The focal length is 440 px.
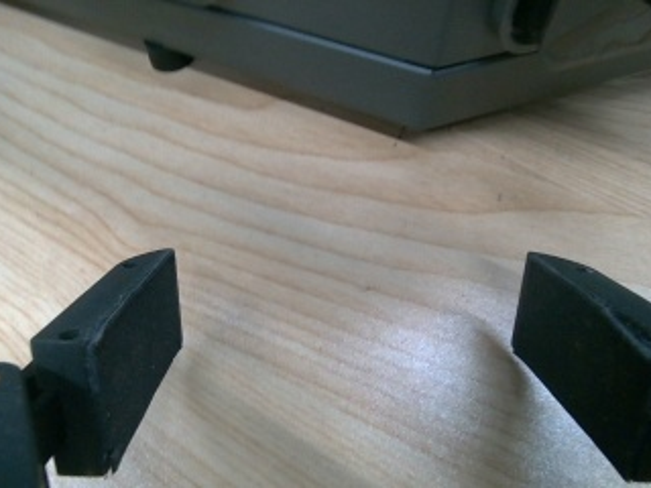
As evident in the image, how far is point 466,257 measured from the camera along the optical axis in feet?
0.480

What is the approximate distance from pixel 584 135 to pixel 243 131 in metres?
0.135

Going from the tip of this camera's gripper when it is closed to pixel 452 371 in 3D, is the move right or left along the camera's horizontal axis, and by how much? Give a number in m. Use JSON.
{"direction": "right", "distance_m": 0.031}

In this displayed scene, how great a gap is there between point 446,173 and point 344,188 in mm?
39

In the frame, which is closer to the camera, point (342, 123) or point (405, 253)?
point (405, 253)

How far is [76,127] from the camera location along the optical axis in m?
0.186

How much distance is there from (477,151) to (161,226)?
0.121 metres

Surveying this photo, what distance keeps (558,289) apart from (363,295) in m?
0.065

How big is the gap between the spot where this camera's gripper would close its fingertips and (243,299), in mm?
41

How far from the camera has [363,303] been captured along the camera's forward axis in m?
0.137

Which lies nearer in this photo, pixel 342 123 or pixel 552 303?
pixel 552 303

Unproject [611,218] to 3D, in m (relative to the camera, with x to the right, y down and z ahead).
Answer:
(0.097, -0.009, 0.153)

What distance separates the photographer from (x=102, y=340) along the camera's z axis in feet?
0.208

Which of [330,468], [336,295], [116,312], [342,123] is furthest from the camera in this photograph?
[342,123]

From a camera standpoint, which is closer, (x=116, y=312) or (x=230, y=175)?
(x=116, y=312)

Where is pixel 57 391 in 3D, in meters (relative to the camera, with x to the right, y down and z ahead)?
(-0.039, 0.021, 0.062)

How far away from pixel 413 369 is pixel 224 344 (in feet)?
0.179

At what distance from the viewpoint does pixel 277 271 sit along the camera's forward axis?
144 mm

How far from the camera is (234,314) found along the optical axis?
13.6 cm

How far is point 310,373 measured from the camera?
0.125m

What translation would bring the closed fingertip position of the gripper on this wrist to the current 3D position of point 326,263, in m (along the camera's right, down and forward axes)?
(-0.004, 0.000, 0.033)

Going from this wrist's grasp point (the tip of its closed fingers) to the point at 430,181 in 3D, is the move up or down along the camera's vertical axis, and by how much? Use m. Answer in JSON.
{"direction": "up", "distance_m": 0.029}

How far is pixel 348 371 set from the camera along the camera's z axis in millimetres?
125

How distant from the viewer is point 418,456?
112 millimetres

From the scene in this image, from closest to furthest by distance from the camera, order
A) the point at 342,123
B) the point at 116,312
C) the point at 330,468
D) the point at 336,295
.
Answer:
the point at 116,312 → the point at 330,468 → the point at 336,295 → the point at 342,123

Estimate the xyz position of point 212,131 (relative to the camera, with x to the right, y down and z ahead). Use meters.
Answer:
(-0.047, -0.047, 0.182)
